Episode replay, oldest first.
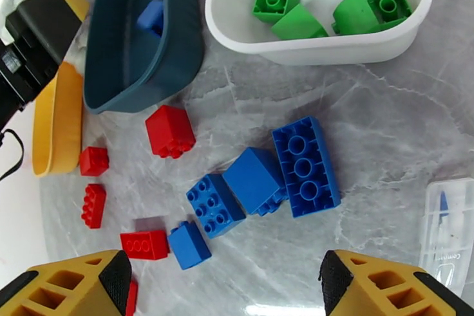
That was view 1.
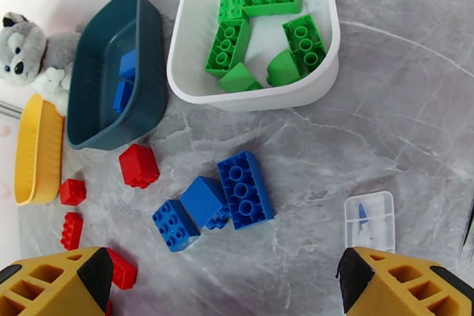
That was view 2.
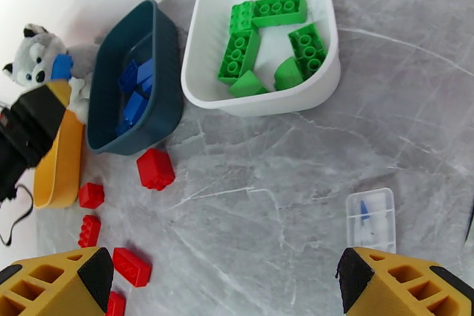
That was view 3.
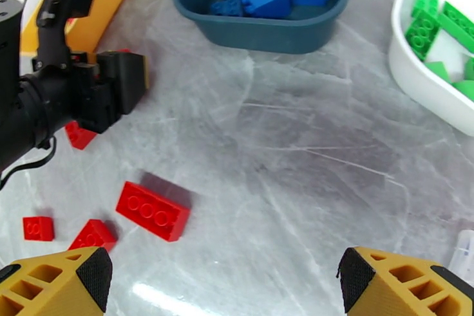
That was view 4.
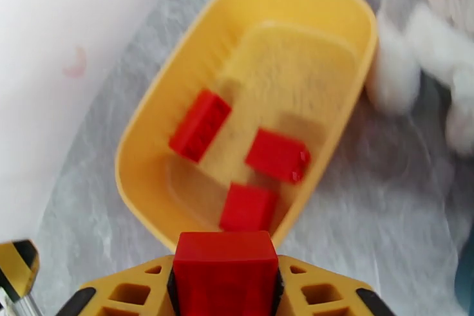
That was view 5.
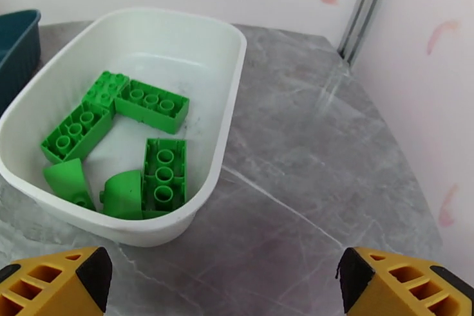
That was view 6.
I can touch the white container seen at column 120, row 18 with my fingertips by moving 5 in left, 3 in up and 10 in forward.
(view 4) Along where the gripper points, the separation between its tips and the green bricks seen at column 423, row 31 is 6 in.
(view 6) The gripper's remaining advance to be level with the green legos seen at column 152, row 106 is 6 in.
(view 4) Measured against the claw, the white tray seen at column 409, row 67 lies right.
